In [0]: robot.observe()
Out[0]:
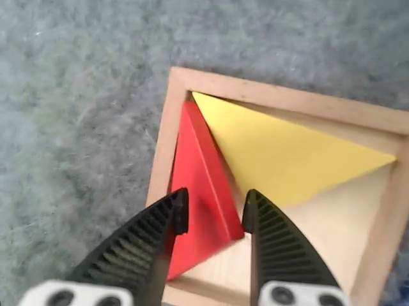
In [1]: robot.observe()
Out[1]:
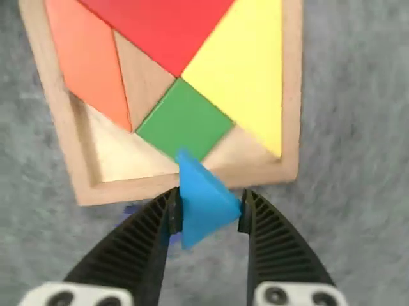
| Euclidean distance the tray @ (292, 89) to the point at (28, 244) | 6.9 inches |
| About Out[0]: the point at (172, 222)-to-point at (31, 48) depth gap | 2.2 inches |
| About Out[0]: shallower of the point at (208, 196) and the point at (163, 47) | The point at (208, 196) |
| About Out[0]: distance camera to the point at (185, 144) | 5.5 inches |
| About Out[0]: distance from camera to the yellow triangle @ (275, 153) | 5.4 inches |
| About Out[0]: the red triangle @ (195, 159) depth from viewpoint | 5.2 inches |
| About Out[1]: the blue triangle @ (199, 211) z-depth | 4.9 inches |
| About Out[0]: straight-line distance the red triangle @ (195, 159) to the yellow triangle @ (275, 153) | 1.5 inches |
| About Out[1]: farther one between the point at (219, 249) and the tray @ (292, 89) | The point at (219, 249) |
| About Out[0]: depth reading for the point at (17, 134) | 6.7 inches |
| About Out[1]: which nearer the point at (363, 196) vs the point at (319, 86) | The point at (319, 86) |
